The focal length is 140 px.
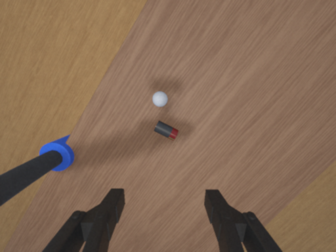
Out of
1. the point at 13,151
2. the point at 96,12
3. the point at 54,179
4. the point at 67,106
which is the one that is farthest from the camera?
the point at 13,151

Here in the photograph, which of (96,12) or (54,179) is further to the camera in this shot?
(96,12)

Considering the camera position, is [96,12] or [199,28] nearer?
[199,28]

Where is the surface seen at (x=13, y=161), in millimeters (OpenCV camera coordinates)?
(-1500, 347, 1335)

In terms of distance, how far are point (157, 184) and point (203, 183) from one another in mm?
149

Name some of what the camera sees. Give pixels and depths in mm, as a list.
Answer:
- ball (159, 98): 341 mm
- battery (166, 131): 367 mm

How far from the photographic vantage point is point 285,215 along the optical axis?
57.75 inches

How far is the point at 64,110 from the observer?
1.223 metres

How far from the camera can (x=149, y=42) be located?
349mm

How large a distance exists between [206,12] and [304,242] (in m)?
2.464

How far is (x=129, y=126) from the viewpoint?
398 millimetres

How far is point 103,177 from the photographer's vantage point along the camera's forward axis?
0.435 m

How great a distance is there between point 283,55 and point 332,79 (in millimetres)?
152

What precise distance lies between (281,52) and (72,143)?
0.626 m

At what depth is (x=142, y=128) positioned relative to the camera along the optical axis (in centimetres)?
39.9

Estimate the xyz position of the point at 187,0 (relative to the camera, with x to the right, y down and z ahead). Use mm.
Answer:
(48, -301, 329)

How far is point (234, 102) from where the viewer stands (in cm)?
38.2

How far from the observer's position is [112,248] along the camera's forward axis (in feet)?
1.640
